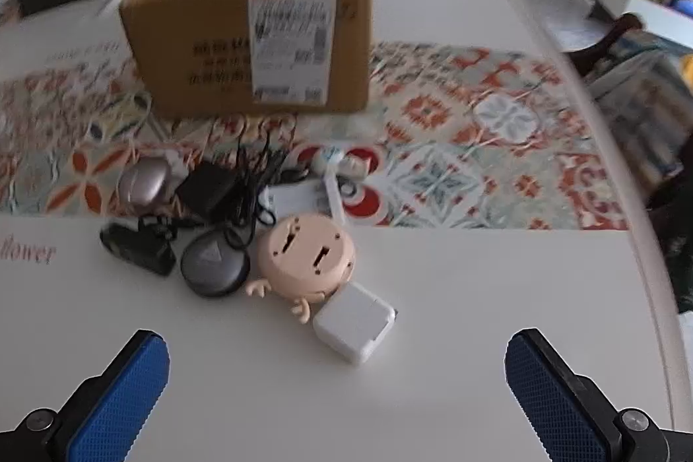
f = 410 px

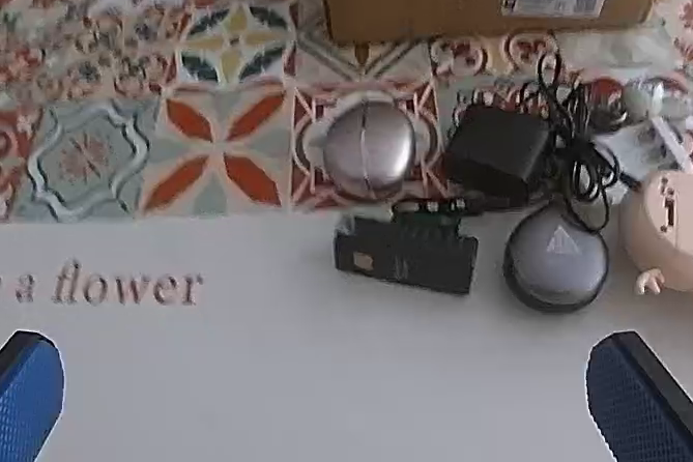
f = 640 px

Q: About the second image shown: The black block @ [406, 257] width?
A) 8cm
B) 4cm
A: B)
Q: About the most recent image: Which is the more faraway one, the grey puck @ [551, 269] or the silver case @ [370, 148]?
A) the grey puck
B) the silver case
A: B)
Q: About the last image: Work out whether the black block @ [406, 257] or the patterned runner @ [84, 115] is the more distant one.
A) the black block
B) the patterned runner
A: B)
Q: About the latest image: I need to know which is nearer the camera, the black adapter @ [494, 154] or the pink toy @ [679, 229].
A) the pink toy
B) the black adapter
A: A)
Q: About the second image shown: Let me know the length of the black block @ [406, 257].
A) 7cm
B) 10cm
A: A)
